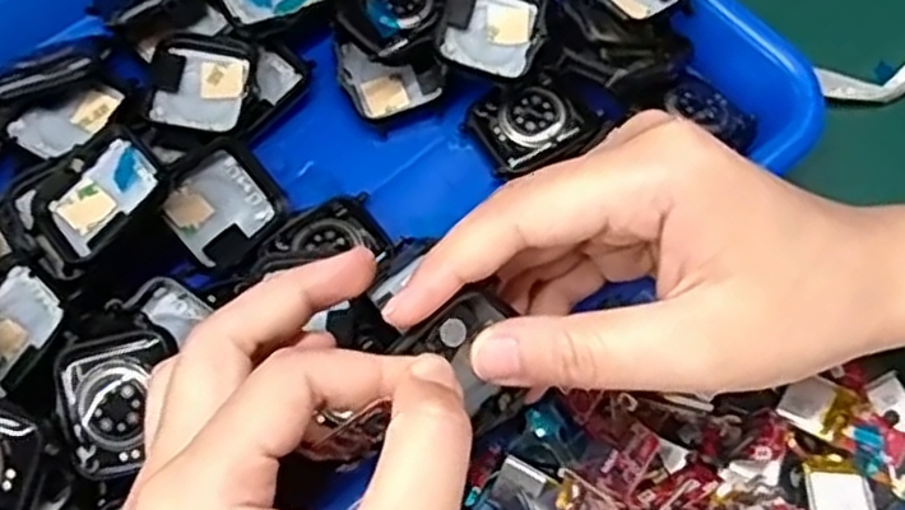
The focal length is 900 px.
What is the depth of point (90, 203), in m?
0.280
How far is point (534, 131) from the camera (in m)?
0.321
